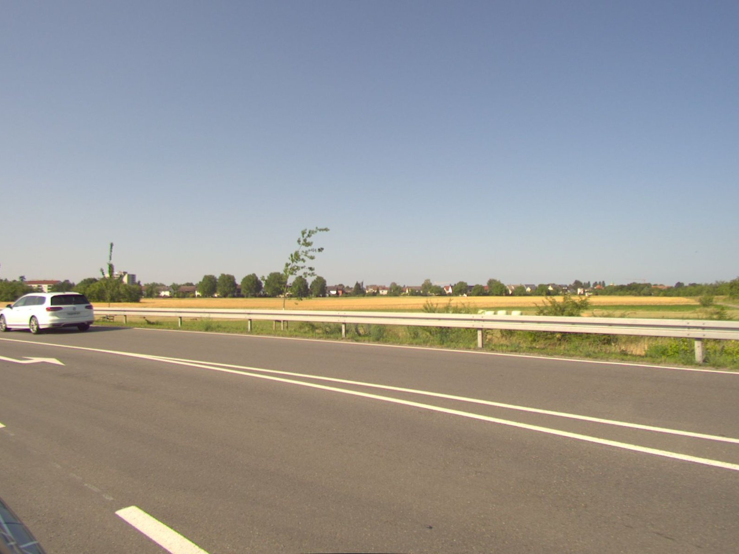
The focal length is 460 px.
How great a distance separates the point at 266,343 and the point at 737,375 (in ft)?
32.6

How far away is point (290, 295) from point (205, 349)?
32.1ft

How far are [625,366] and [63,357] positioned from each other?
11710 mm

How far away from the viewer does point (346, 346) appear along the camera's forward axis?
11435 millimetres

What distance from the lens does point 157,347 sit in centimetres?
1193

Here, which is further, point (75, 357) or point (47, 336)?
point (47, 336)

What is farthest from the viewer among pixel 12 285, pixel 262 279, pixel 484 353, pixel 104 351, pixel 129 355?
pixel 12 285

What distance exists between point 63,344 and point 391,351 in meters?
9.82

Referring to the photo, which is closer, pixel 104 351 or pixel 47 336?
pixel 104 351

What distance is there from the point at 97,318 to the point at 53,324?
1281mm

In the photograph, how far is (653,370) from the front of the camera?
25.3 ft

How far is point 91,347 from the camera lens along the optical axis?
12.1 meters

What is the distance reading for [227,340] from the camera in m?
13.4

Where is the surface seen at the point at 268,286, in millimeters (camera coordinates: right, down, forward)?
(-4543, 394, 20469)

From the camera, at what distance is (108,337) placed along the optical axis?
14.8 metres

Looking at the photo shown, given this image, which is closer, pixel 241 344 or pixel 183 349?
pixel 183 349

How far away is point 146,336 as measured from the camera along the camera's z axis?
15.0 metres

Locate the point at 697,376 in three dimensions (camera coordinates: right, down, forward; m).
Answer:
(4.94, 1.46, 7.10)

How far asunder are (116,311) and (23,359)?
9.99 m

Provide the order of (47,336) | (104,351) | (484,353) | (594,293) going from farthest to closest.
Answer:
(594,293), (47,336), (104,351), (484,353)

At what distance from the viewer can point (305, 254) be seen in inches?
804

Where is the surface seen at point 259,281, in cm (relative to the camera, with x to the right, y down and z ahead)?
(-483, 21, 2001)

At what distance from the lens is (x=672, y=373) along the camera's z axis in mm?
7399
